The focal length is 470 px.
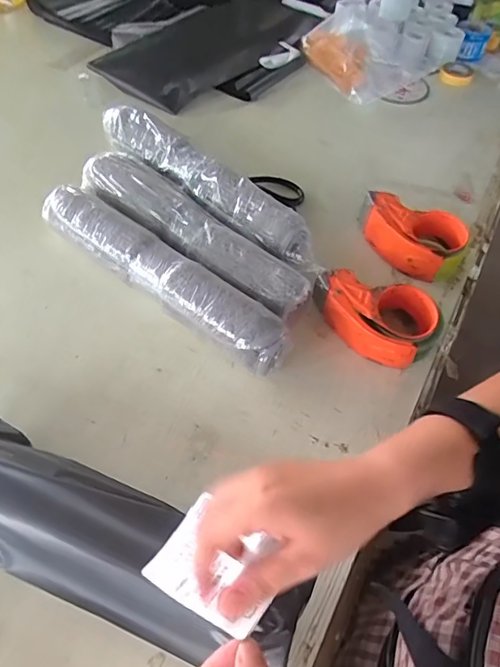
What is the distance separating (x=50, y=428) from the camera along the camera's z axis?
0.532 metres

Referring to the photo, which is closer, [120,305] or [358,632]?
[358,632]

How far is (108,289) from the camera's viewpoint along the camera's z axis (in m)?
0.646

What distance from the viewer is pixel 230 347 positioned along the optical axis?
0.555 meters

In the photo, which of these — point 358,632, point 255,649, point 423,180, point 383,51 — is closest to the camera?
point 255,649

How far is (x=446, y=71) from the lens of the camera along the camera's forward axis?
1.041 m

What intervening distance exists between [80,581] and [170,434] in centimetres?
17.4

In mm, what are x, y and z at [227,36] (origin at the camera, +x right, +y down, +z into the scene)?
(-49, -650, 1035)

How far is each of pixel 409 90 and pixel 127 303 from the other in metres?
0.804

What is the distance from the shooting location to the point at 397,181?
84.9 centimetres

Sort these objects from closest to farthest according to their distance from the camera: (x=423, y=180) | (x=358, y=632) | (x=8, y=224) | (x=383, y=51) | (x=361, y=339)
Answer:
1. (x=358, y=632)
2. (x=361, y=339)
3. (x=8, y=224)
4. (x=423, y=180)
5. (x=383, y=51)

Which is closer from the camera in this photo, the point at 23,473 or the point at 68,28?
the point at 23,473

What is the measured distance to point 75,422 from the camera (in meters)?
0.539

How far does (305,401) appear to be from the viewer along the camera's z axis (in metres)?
0.566

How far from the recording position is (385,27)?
1.057 m

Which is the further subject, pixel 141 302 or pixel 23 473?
pixel 141 302

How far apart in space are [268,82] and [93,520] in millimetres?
906

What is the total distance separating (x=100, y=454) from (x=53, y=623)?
16.0 cm

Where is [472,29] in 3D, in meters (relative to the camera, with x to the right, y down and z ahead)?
(0.519, -0.707, 1.098)

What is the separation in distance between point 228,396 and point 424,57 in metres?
0.920

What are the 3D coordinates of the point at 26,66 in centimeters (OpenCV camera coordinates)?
(-47.9, -57.1, 101.0)

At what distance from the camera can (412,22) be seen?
1.087 metres

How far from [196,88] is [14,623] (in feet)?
2.997
